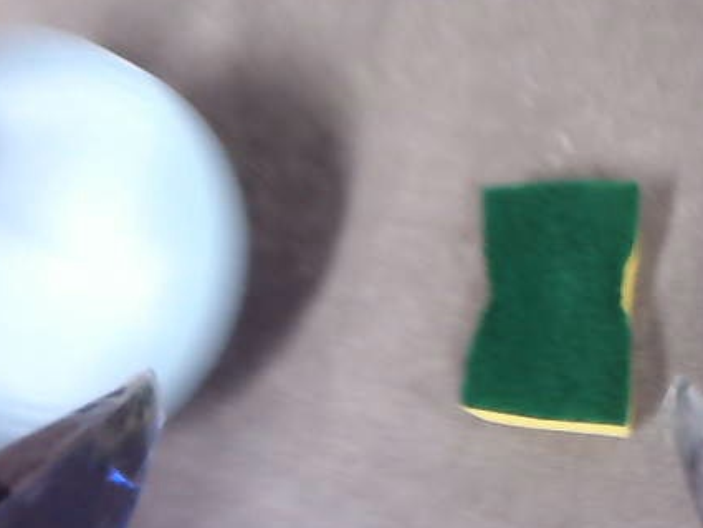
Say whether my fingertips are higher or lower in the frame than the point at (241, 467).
higher
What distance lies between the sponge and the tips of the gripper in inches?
6.8
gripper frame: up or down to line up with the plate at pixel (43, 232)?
down
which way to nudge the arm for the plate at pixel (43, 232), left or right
left
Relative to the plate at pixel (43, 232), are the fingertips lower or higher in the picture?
lower
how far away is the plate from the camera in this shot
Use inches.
15.8
